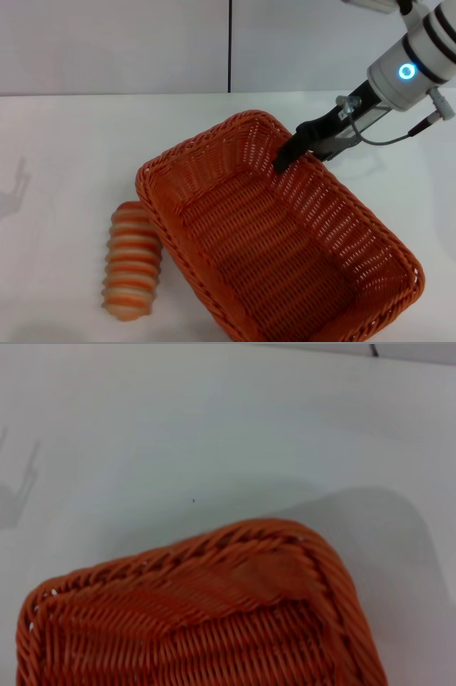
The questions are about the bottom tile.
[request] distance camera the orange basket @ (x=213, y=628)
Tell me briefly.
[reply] 11.1 in or so.
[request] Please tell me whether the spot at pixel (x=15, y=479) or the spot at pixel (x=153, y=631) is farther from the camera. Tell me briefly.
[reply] That would be the spot at pixel (x=15, y=479).
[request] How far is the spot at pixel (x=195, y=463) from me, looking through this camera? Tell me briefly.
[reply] 13.0 in.
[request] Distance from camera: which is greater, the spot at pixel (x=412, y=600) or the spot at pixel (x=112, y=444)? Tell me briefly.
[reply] I'd go with the spot at pixel (x=112, y=444).
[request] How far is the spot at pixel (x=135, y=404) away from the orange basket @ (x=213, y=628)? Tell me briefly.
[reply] 8.1 in
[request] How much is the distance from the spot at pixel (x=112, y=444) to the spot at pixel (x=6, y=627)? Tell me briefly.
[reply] Around 7.8 in.
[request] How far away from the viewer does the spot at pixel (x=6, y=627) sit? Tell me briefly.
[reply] Somewhere near 16.0 in.
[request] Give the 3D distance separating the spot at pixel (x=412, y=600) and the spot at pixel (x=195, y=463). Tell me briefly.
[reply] Roughly 7.0 in in a straight line.
